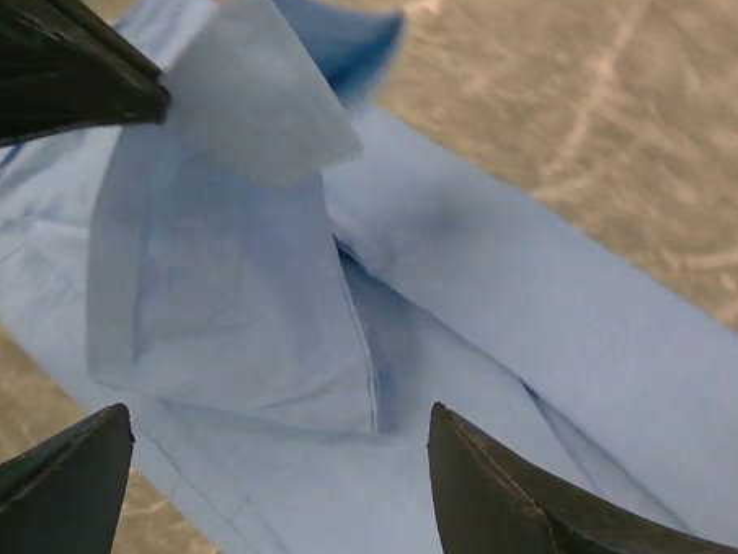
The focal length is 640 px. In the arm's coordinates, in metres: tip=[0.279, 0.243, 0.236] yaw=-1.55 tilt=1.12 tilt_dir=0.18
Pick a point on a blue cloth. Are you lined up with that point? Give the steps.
Blue cloth: at (493, 312)
Where the gripper would land, going straight down: (420, 456)
Offset right in the image ~ 0.045 m
Offset up in the image ~ 0.076 m
Image right, in the arm's axes = (cos(yaw), sin(yaw)) = (cos(-1.55), sin(-1.55)) = (0.021, -1.000)
Image up, in the arm's axes = (-sin(yaw), cos(yaw)) = (1.000, 0.021)
Move = offset right * image right + offset up * image up = 0.045 * (0.021, -1.000) + 0.076 * (1.000, 0.021) = (0.077, -0.043) m
New position = tip + move = (0.279, 0.243) + (0.077, -0.043) = (0.356, 0.200) m
Distance to move = sqrt(0.077**2 + (-0.043)**2) = 0.088 m
Lined up (within 0.02 m)? 0.088 >= 0.02, so no
